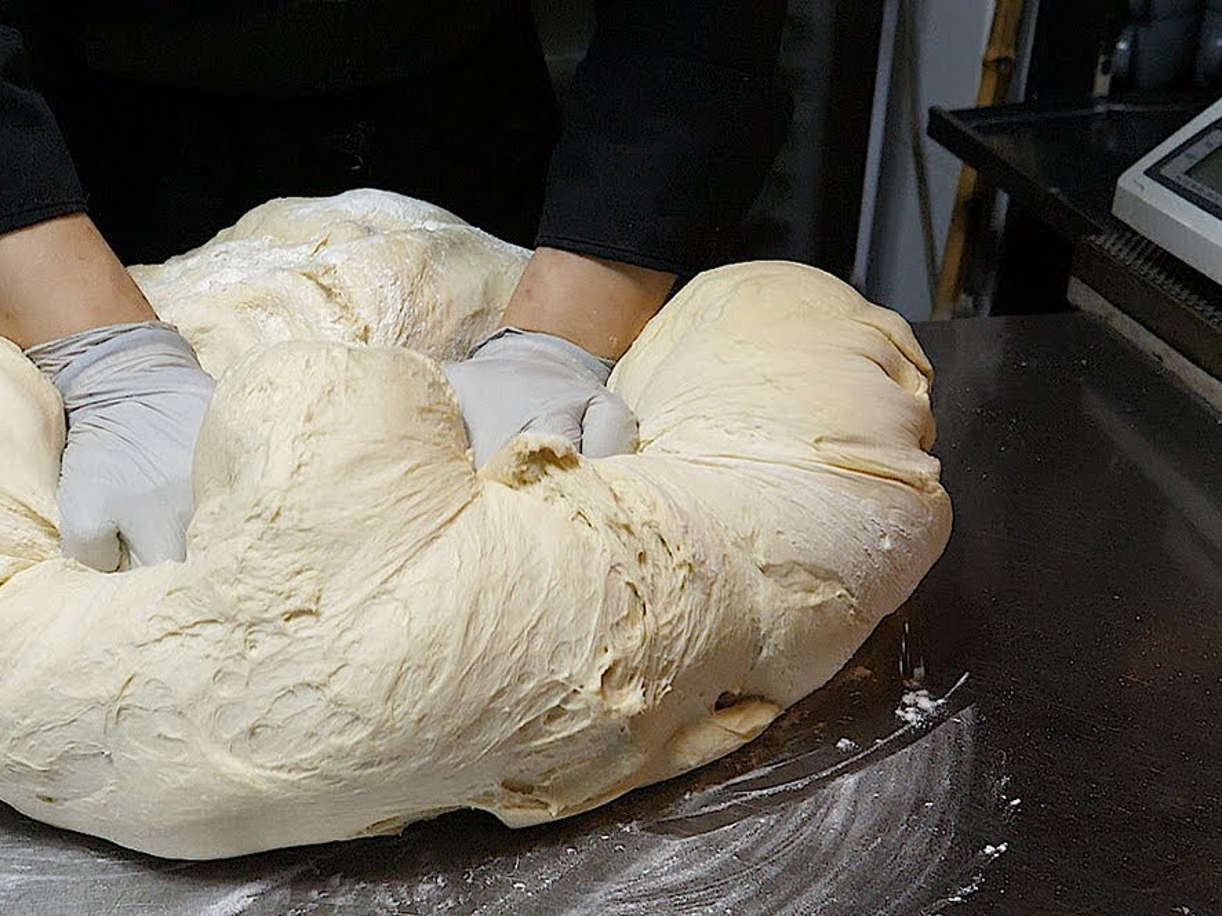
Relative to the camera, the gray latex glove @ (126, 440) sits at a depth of 87.4 cm.
